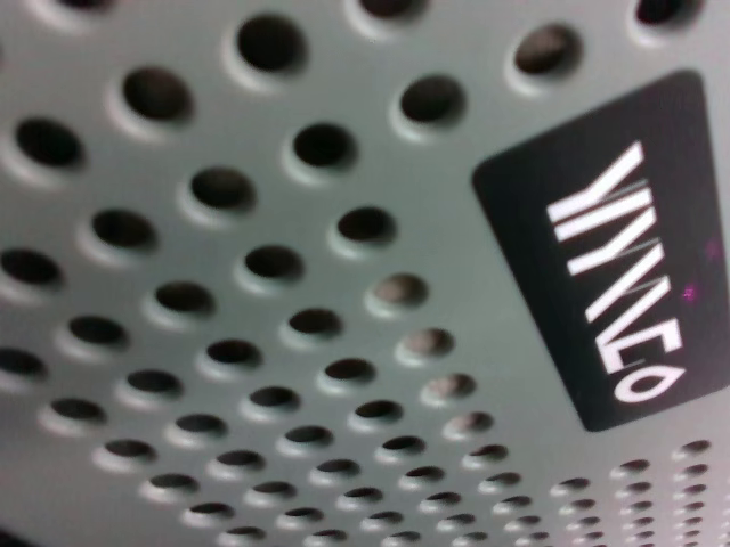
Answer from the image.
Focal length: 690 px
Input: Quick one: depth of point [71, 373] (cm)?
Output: 7.6 centimetres
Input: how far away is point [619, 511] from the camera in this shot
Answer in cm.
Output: 13.0 centimetres
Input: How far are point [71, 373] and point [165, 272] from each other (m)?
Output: 0.018 metres
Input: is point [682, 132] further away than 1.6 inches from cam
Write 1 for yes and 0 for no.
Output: 1
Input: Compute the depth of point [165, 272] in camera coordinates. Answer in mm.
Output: 68 millimetres
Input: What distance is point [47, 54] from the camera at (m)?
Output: 0.052 metres
